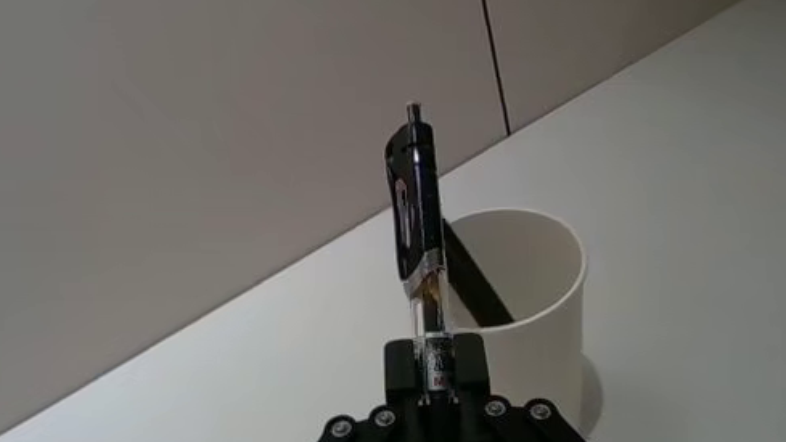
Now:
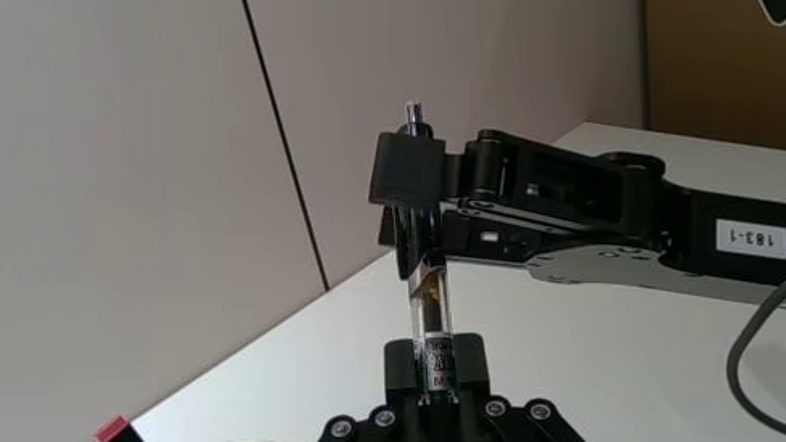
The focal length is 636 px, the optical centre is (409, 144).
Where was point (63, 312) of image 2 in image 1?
[300, 131]
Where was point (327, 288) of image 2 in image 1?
[508, 132]
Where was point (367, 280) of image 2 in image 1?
[545, 128]
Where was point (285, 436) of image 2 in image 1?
hidden
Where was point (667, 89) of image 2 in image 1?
out of view
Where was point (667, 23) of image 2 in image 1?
out of view
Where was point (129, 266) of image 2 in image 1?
[350, 95]
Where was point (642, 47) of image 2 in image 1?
out of view
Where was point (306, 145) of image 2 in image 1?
out of view
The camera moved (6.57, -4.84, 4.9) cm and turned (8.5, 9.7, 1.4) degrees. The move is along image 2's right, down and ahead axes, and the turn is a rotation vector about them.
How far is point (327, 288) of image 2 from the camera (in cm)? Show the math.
In image 1: (508, 132)
Lens distortion: small
Corrected for the turn = (508, 132) rotated by (-8.5, -9.7, -1.4) degrees = (401, 226)
Disparity in x = 401 − 327 = 74 px
Pixels from centre = 401 − 409 = -8 px
Depth = (focal length × move right − pixels from centre × move ahead) / disparity = (636 × 6.57 − (-8) × 4.9) / 74 = (4178.52 − (-39.2)) / 74 = 4217.72 / 74 = 57.0 cm
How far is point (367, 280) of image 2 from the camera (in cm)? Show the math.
In image 1: (545, 128)
Lens distortion: small
Corrected for the turn = (545, 128) rotated by (-8.5, -9.7, -1.4) degrees = (436, 220)
Disparity in x = 436 − 367 = 69 px
Pixels from centre = 436 − 409 = 27 px
Depth = (focal length × move right − pixels from centre × move ahead) / disparity = (636 × 6.57 − 27 × 4.9) / 69 = (4178.52 − 132.3) / 69 = 4046.22 / 69 = 58.6 cm
